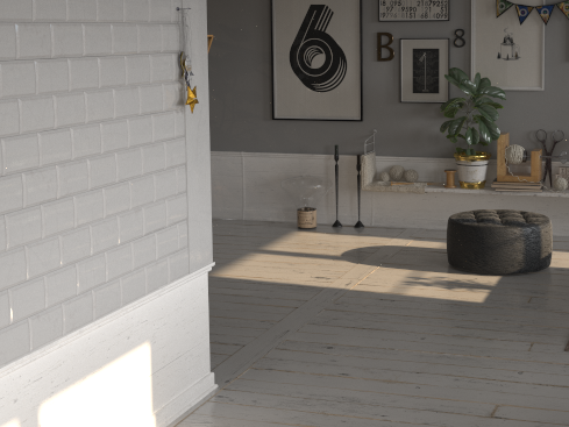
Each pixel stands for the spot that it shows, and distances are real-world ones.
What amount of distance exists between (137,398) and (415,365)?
4.93 ft

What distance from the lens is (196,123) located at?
452cm

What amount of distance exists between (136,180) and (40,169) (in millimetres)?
633

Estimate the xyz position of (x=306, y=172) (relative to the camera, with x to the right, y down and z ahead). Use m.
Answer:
(0.19, -0.35, 8.85)

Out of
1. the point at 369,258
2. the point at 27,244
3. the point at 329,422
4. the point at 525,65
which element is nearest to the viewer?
the point at 27,244

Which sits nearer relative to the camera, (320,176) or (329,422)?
(329,422)

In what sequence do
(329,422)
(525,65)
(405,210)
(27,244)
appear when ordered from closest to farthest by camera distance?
1. (27,244)
2. (329,422)
3. (525,65)
4. (405,210)

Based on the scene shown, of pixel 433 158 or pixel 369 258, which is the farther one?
pixel 433 158

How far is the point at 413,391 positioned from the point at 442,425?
0.42 metres

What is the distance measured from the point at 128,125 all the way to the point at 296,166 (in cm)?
494

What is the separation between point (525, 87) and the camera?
316 inches

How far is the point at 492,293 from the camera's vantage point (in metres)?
6.41

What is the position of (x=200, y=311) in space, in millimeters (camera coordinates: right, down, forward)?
(-374, 438, 4723)

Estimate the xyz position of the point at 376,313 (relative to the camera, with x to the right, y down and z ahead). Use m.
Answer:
(0.54, 0.58, 6.04)

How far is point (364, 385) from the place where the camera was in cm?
483

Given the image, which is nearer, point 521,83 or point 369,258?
point 369,258

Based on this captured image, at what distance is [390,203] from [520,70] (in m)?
1.56

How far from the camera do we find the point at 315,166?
347 inches

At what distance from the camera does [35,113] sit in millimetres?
3431

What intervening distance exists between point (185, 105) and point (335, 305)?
7.21 feet

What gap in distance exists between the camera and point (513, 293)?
21.0 feet

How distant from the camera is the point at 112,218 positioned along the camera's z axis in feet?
12.9

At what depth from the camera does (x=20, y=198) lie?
339 cm
